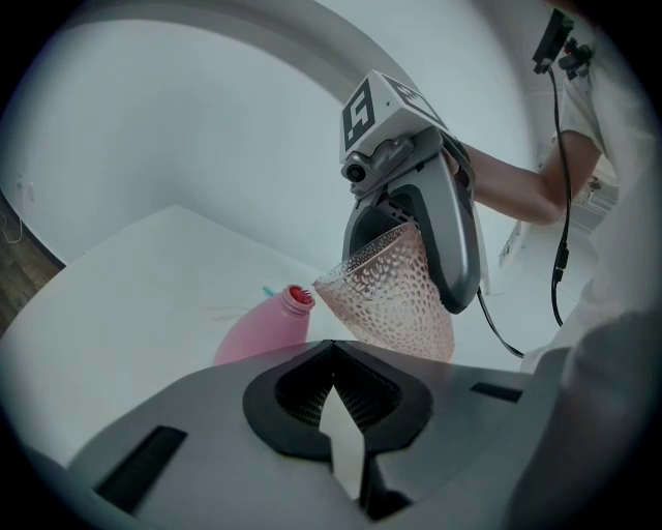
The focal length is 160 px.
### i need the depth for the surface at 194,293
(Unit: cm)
approx. 19.7 cm

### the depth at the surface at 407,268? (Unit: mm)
approx. 86 mm

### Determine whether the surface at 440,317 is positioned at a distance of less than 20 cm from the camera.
yes

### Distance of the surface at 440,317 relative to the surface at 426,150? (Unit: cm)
approx. 12.2 cm

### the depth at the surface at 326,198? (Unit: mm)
approx. 547 mm

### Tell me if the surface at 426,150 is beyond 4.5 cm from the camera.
yes

